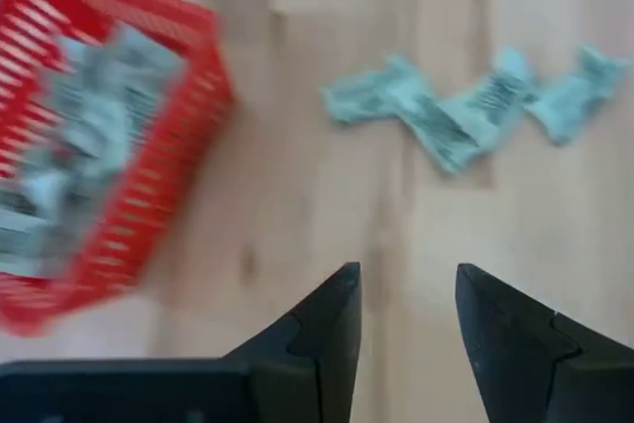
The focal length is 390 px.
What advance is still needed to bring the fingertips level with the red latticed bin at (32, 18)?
approximately 11.8cm
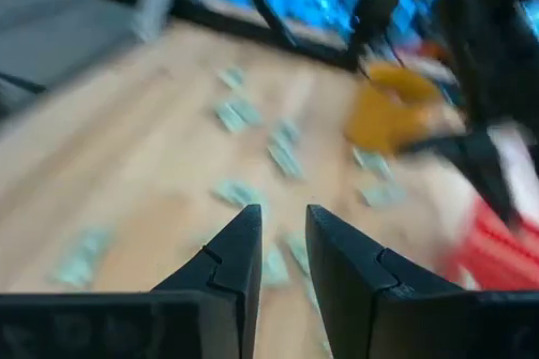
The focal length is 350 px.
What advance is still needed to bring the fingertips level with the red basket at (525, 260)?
approximately 19.7cm
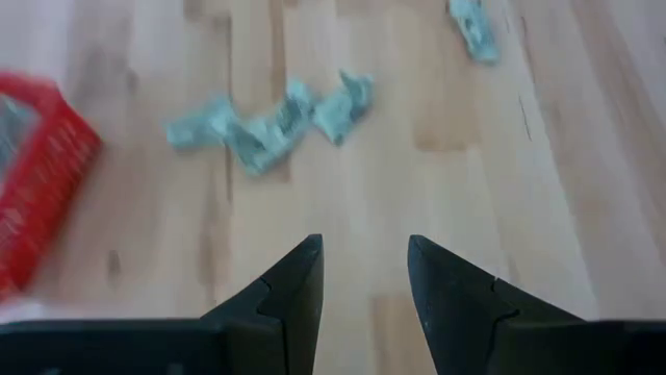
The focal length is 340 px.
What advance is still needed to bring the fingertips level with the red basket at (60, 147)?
approximately 11.7cm
